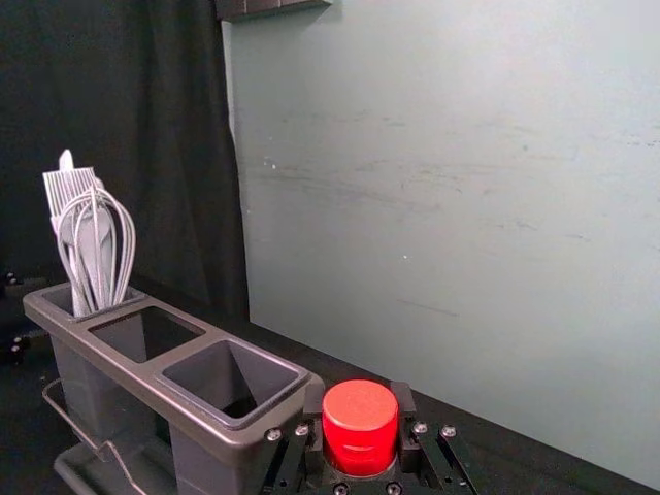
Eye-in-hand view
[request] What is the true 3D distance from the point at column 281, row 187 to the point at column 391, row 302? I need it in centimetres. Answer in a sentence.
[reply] The actual distance between the point at column 281, row 187 and the point at column 391, row 302 is close to 33.9 centimetres.
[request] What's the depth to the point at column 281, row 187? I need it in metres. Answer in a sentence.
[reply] The distance between the lens and the point at column 281, row 187 is 0.879 metres.
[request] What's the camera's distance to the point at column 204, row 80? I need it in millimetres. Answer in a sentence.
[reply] Along the camera's viewing axis, the point at column 204, row 80 is 843 millimetres out.
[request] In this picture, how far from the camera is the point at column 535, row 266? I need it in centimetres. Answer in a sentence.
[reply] The distance from the camera to the point at column 535, row 266 is 61.6 centimetres.
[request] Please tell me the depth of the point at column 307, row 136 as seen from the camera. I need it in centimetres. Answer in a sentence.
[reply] From where the picture was taken, the point at column 307, row 136 is about 80.4 centimetres away.
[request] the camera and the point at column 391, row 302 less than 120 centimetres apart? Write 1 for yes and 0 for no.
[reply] 1
